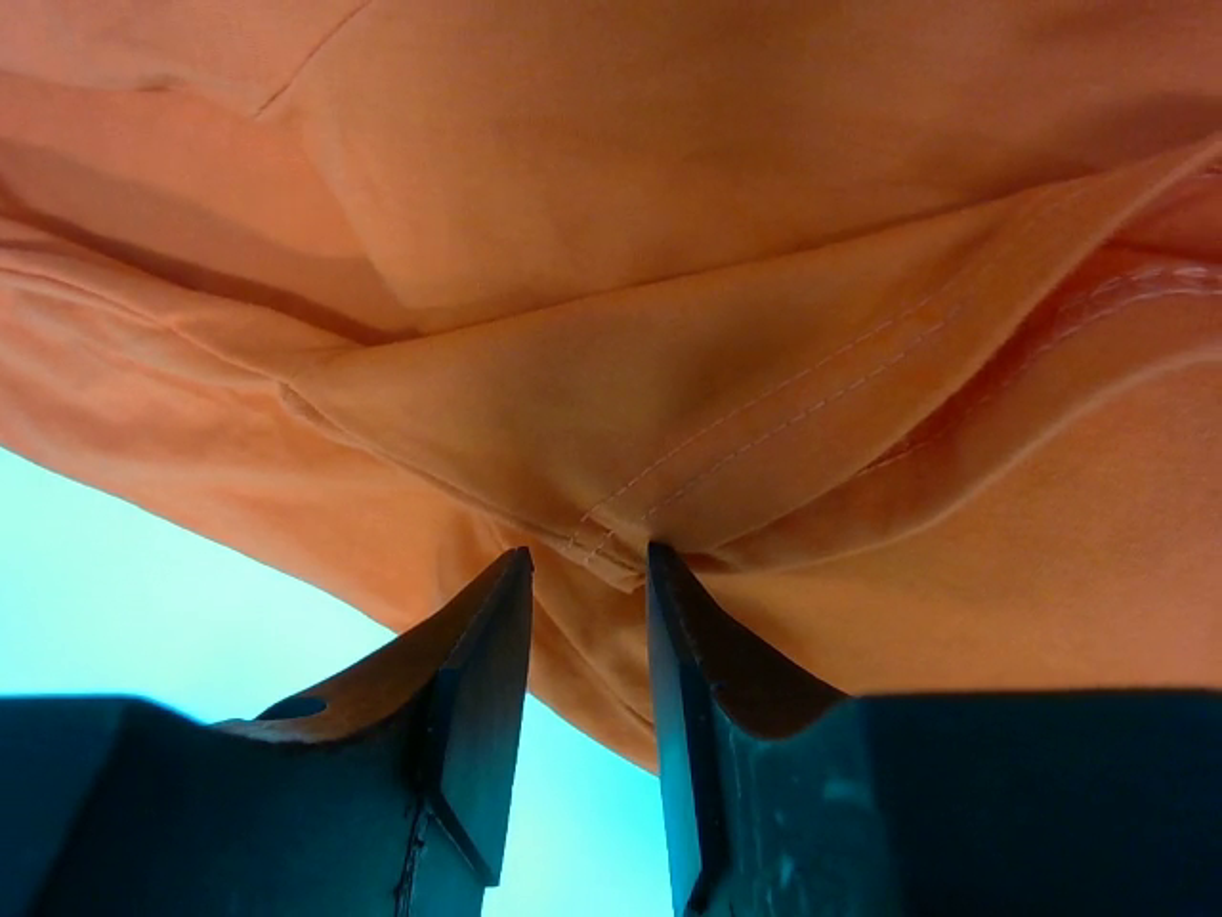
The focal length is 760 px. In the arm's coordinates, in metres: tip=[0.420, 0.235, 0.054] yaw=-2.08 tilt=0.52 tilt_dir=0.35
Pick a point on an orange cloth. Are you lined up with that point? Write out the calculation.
Orange cloth: at (829, 297)
Spot straight below the gripper: (595, 552)
Offset right in the image ≈ 0.038 m
Offset up in the image ≈ 0.055 m
Image right, in the arm's axes = (cos(yaw), sin(yaw)) = (cos(-2.08), sin(-2.08)) = (-0.487, -0.873)
Image up, in the arm's axes = (-sin(yaw), cos(yaw)) = (0.873, -0.487)
Move = offset right · image right + offset up · image up = 0.038 · (-0.487, -0.873) + 0.055 · (0.873, -0.487) = (0.030, -0.060) m
Goal = tip + move = (0.420, 0.235) + (0.030, -0.060) = (0.450, 0.175) m
Distance to move = √(0.030² + (-0.060)²) = 0.067 m
Lined up (within 0.02 m)? 0.067 ≥ 0.02, so no
